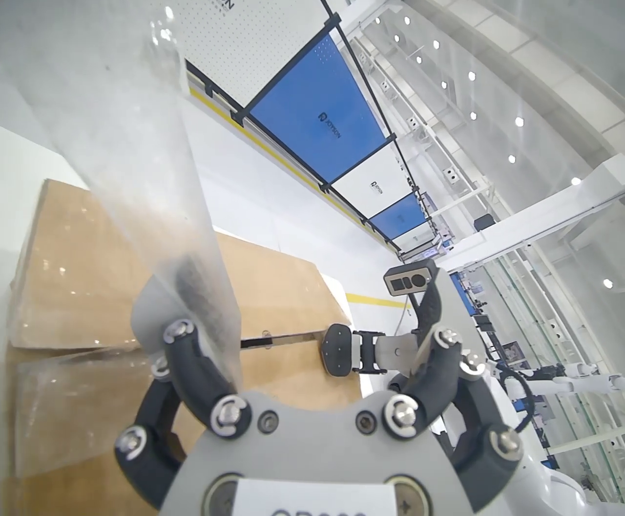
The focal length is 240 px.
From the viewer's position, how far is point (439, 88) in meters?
6.67

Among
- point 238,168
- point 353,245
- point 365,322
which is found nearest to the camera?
point 238,168

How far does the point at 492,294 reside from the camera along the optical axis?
6909 millimetres

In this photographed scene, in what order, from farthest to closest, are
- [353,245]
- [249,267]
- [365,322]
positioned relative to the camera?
1. [353,245]
2. [365,322]
3. [249,267]

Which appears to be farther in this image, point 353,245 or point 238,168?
point 353,245

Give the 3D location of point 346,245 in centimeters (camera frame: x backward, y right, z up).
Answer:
(-305.4, 38.1, 16.8)

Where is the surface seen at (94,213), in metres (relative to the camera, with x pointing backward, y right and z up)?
(-0.155, -0.157, 0.032)

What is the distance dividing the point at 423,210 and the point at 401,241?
1091 mm

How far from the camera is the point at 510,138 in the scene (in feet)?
20.07

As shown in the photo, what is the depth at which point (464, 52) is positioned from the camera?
576.2cm

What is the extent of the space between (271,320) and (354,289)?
2.41 metres

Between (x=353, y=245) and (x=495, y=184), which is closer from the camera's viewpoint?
(x=353, y=245)

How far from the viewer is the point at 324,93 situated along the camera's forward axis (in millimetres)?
2135

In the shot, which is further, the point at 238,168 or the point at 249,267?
the point at 238,168

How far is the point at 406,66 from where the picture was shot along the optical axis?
6.52m

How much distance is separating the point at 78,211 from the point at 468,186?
8.21 metres

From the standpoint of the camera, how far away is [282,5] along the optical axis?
149.1 cm

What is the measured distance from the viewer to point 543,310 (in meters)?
6.05

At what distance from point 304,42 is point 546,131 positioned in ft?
22.29

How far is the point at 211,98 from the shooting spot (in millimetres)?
1915

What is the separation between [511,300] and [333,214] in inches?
260.86

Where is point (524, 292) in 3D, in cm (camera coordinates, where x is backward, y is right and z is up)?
(-636.9, 586.1, -97.3)

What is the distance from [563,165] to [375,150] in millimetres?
5789
